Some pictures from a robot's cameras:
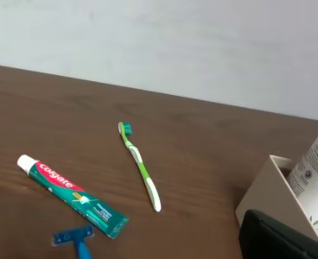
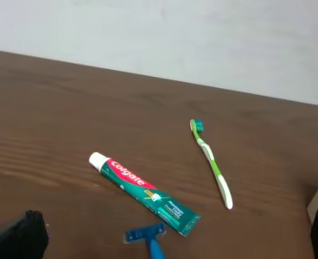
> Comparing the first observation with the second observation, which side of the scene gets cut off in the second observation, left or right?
right
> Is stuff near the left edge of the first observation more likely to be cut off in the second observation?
no
